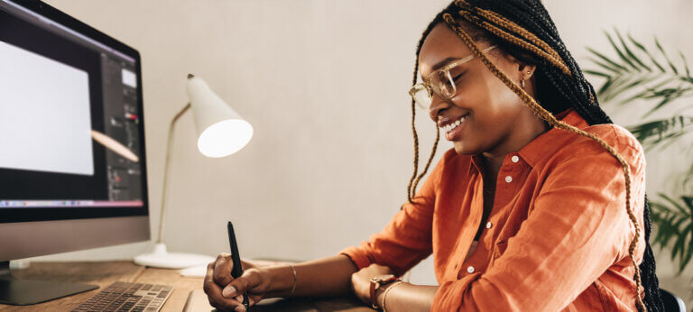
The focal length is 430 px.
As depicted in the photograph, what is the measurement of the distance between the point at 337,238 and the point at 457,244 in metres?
0.70

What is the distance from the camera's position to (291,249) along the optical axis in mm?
1582

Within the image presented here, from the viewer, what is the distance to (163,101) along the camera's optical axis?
60.8 inches

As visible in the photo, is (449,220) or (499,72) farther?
(449,220)

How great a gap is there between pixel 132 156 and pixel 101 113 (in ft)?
0.50

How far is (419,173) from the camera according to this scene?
1.64 meters

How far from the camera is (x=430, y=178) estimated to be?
1159 mm

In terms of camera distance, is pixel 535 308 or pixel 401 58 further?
pixel 401 58

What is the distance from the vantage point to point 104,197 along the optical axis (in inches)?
41.0

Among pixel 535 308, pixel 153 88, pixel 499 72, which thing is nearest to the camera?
pixel 535 308

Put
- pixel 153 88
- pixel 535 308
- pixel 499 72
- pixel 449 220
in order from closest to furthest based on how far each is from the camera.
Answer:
pixel 535 308 → pixel 499 72 → pixel 449 220 → pixel 153 88

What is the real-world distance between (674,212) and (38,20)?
6.99 ft

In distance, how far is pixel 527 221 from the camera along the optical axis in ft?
2.29

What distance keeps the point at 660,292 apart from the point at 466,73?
584 mm

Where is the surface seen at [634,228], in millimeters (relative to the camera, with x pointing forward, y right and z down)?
(712, 474, 119)

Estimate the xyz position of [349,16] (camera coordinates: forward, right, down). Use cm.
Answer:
(161, 1, -52)

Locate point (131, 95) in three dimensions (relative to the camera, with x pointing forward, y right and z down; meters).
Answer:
(1.18, -0.59, -0.17)

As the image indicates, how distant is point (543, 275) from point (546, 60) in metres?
0.43

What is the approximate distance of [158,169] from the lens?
5.05ft

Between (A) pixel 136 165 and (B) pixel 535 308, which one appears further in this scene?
(A) pixel 136 165

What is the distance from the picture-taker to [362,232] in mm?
1597

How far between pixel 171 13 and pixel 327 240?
98cm

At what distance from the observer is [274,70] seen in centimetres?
158
